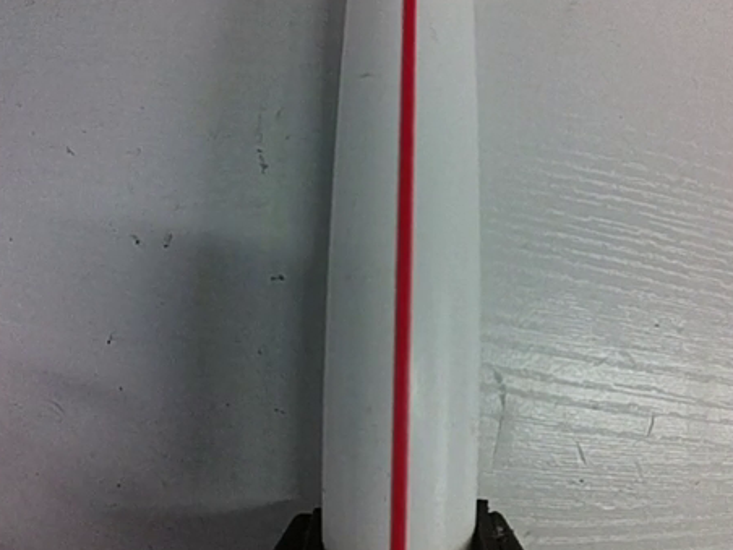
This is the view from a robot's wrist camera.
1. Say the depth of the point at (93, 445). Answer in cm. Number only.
10.4
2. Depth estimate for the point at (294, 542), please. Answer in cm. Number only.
8.1
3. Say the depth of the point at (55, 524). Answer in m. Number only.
0.102
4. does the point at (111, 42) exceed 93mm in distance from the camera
Yes
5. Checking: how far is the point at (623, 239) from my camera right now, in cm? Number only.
10.5
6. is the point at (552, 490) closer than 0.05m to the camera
No
